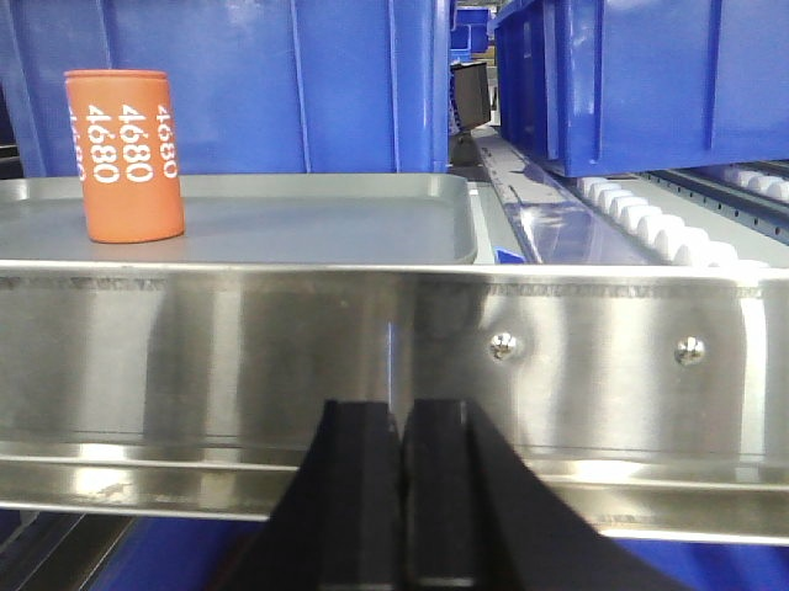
The orange capacitor located at (x=123, y=153) sideways from the fingers: how far? Answer: 12.5 cm left.
Say the depth of the orange capacitor located at (x=123, y=153). Answer: 28.8 cm.
vertical distance from gripper axis to the orange capacitor located at (x=123, y=153) (end-effector frame)? Answer: 2.1 cm up.
